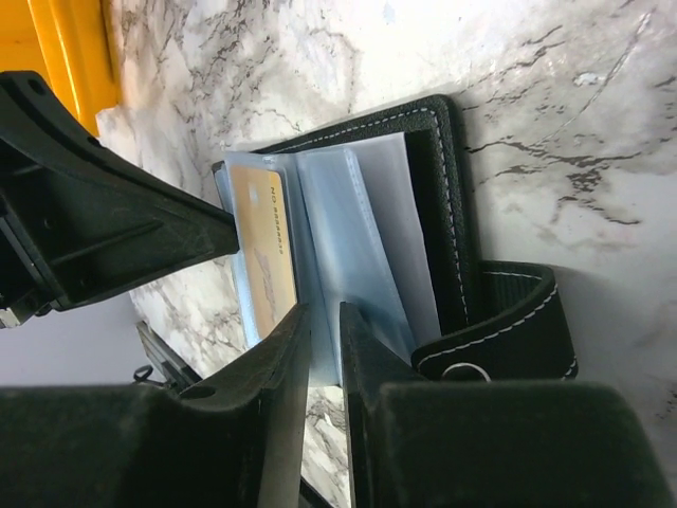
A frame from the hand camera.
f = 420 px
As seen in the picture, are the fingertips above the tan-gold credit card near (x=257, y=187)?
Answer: no
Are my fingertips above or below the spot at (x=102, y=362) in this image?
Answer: above
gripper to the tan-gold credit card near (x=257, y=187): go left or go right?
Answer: left
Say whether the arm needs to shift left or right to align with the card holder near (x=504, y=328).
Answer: right
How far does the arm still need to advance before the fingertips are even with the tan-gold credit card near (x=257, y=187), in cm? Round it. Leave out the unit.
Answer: 4
